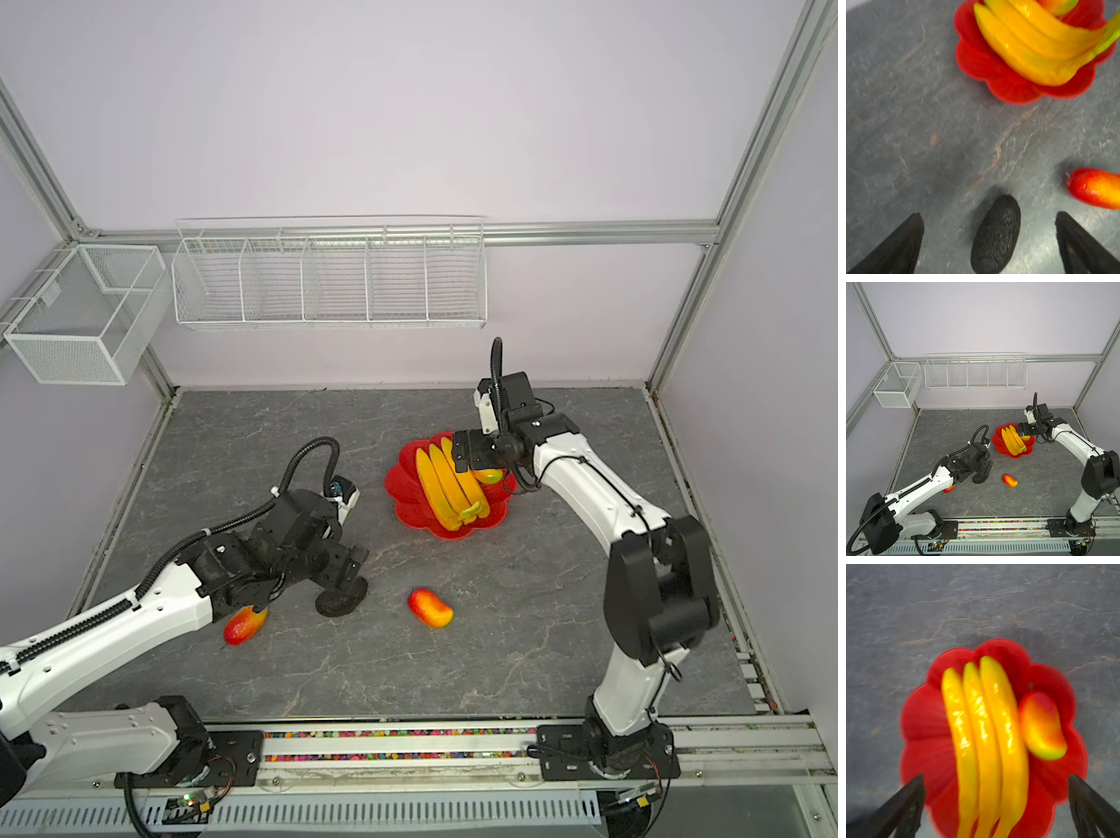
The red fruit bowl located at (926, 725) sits 18.8 cm from the gripper's fingertips.
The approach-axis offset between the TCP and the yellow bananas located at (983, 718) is 11.2 cm.
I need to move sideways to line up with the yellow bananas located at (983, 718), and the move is 1.5 cm to the left.
